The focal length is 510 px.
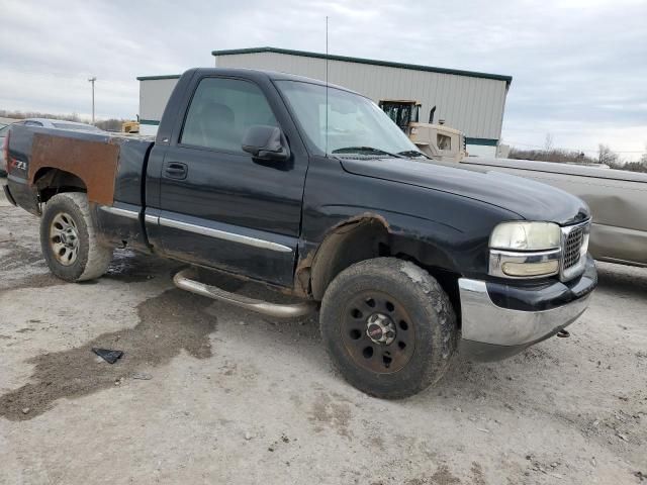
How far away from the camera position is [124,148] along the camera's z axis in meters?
4.14

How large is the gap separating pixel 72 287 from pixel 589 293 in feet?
13.9

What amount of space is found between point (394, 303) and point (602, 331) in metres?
2.83

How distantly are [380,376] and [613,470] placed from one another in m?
1.28

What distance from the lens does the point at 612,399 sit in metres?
3.45

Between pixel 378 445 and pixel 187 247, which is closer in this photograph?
pixel 378 445

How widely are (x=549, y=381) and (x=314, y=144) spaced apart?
2335mm

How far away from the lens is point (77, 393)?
9.57 ft

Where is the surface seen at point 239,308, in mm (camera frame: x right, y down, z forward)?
(-744, 583, 4531)

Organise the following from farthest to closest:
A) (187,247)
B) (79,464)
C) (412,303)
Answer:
(187,247), (412,303), (79,464)

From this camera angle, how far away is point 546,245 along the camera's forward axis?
2814 mm

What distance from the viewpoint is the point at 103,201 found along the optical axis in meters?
4.31

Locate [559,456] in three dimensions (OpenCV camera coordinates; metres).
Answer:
(1.26, 1.14, 2.74)

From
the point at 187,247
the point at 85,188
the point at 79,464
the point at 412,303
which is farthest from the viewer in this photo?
the point at 85,188

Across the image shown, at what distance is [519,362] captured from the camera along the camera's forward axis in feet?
12.8

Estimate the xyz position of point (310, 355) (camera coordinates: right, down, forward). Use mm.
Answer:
(-92, 822, 3748)

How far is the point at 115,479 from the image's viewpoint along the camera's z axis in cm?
225

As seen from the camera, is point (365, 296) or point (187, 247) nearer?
point (365, 296)

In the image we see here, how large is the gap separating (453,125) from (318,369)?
2901cm

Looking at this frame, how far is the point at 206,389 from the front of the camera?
3.10 meters

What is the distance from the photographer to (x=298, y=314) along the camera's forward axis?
11.4ft

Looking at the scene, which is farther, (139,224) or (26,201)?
(26,201)

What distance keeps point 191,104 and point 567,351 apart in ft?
11.8
